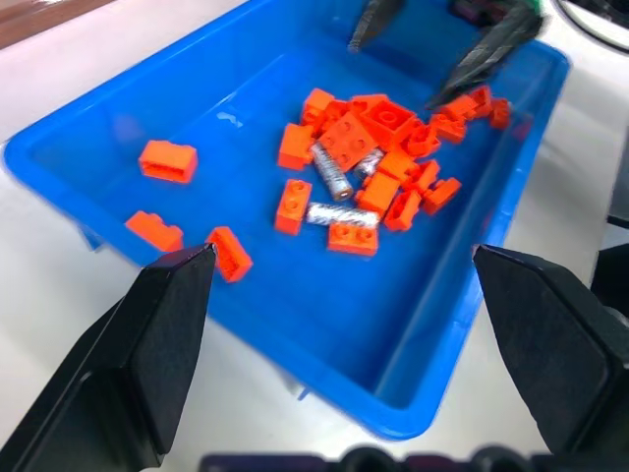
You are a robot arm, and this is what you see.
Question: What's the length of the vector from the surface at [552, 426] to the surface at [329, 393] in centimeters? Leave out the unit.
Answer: 9

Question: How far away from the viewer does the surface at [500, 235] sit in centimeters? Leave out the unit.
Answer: 20

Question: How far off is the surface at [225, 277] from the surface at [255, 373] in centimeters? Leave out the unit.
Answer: 5

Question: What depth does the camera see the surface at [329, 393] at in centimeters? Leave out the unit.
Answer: 14

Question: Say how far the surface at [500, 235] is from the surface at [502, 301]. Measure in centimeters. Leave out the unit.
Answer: 13

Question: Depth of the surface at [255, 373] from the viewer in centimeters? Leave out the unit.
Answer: 20

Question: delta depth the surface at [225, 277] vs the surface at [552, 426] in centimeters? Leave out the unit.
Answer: 14

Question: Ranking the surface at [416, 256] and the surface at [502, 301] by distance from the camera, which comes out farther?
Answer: surface at [416, 256]

